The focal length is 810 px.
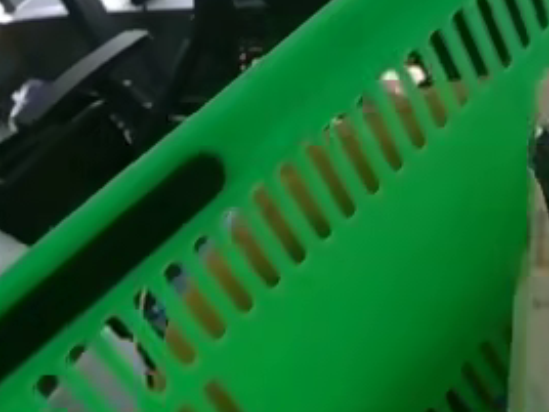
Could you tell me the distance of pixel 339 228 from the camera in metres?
0.290

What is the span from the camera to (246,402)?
0.940ft

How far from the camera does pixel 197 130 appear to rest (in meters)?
0.246

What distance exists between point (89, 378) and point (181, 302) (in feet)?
0.120

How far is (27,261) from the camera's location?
0.229 metres

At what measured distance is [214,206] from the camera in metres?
0.254

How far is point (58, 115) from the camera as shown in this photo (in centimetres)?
96.2

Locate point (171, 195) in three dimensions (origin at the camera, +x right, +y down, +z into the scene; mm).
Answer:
(-31, -3, 243)

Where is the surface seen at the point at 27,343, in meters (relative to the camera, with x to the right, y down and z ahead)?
(-0.071, 0.039, 0.230)

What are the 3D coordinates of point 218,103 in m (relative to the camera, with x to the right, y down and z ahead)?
(-0.018, -0.032, 0.251)

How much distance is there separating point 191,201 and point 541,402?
0.128 meters

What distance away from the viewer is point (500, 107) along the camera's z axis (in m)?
0.319

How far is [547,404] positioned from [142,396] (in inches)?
5.00

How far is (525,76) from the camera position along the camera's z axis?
323mm

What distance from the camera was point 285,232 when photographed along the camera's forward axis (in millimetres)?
277
